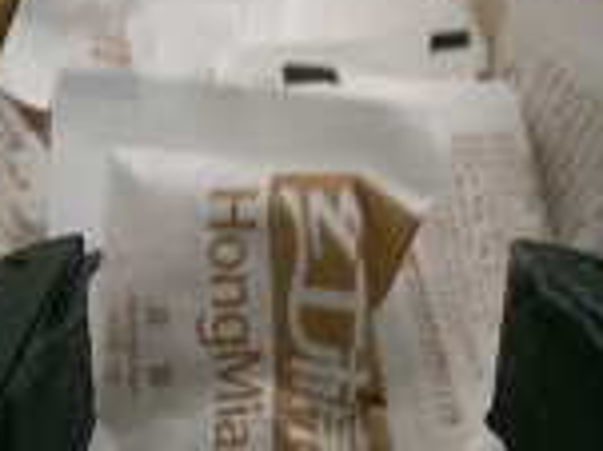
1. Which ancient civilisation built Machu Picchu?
Machu Picchu was built by the Inca.
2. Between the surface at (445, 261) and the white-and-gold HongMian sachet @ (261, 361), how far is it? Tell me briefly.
37 millimeters
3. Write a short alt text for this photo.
A gripper's dark jaws sit on either side of a white packet with brown printing, with more white packets behind it.
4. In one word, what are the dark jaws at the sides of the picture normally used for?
Gripping
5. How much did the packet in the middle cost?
Can't tell from the photo.
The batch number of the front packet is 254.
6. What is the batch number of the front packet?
The front packet's batch number is 254.
